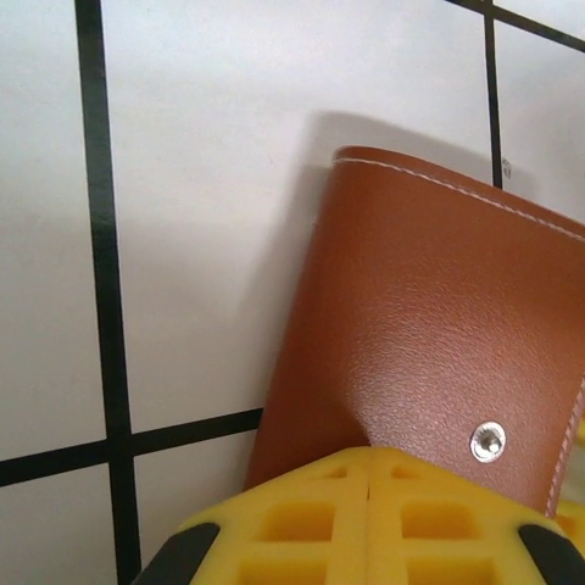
The camera sees the card holder at x=449, y=330 at a depth of 102 mm.
The lateral offset of the card holder at x=449, y=330 from the gripper fingertips is 17 mm to the right.
In my own camera frame, to point at the card holder at x=449, y=330 I have to go up.
